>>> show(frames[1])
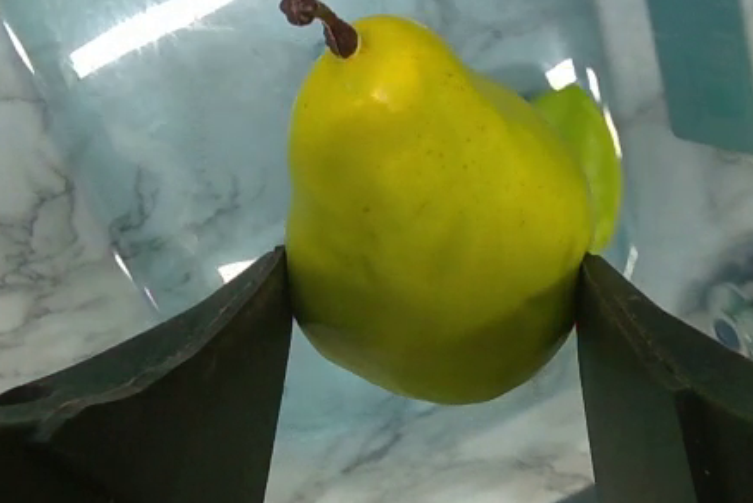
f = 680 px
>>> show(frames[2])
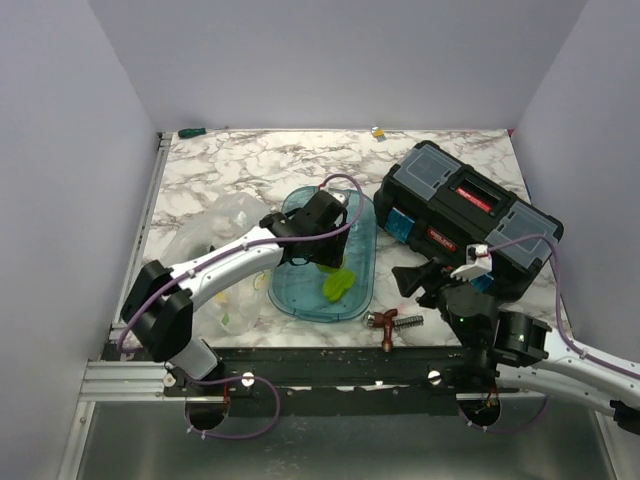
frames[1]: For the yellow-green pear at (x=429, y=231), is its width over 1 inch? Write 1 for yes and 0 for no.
1

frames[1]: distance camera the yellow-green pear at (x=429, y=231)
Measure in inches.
Around 4.6 inches.

